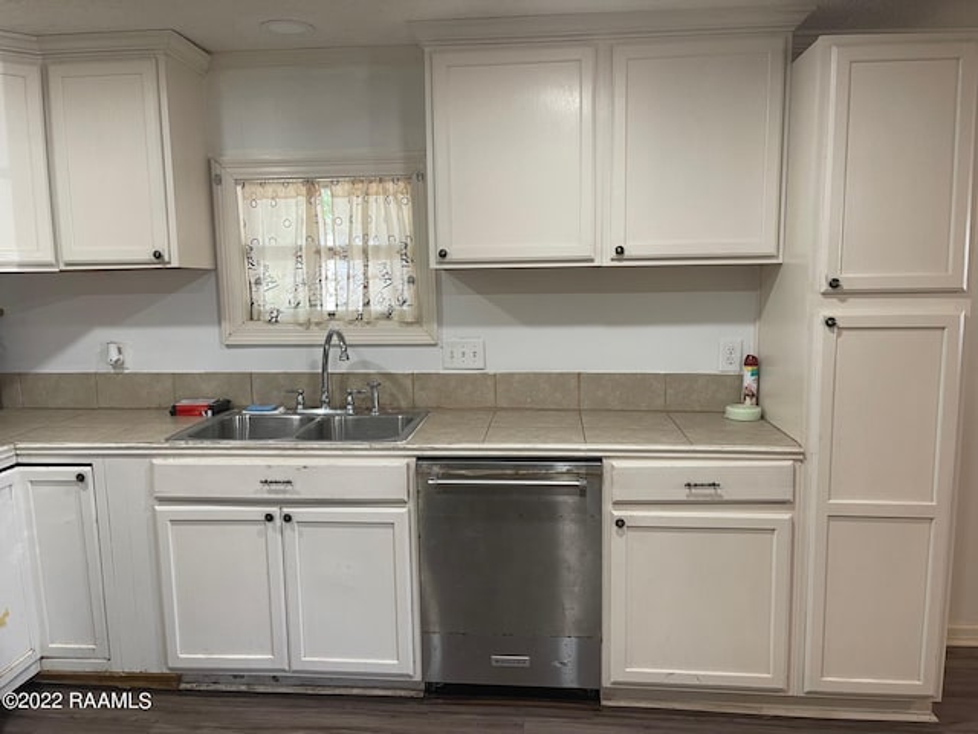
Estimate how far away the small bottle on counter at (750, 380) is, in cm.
243.2
